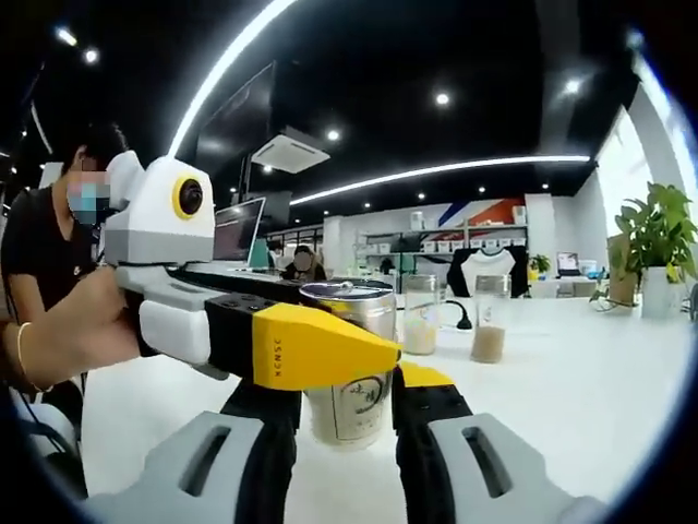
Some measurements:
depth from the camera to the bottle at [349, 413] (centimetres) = 9
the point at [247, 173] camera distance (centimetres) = 81
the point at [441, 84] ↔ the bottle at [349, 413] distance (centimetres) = 300
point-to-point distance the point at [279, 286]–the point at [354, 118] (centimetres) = 332
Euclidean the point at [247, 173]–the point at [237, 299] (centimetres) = 90
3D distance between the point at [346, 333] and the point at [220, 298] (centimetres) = 5
